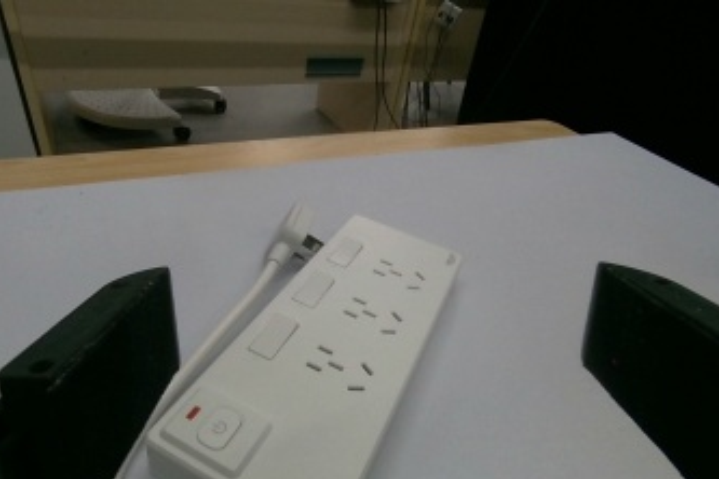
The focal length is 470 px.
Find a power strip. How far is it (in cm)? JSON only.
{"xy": [262, 445], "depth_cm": 19.5}
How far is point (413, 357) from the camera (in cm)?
24.5
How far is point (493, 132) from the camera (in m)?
0.63
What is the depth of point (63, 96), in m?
1.70
